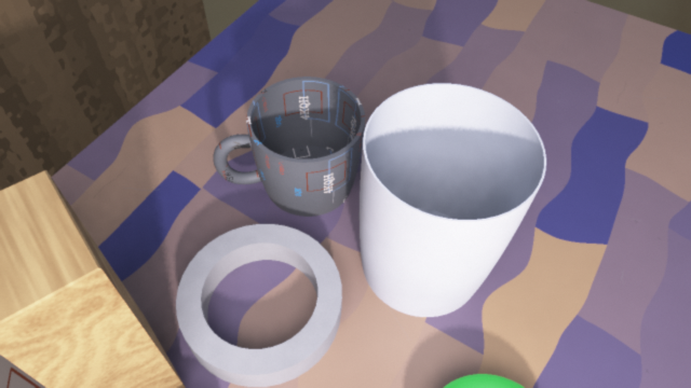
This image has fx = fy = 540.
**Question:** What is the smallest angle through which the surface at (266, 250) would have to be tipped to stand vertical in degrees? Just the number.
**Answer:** 0

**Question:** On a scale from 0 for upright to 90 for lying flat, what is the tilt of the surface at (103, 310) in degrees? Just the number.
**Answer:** 0

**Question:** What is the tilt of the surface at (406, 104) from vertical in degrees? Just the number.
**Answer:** 0

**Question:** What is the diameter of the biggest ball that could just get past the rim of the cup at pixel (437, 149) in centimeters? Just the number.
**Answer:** 9.7

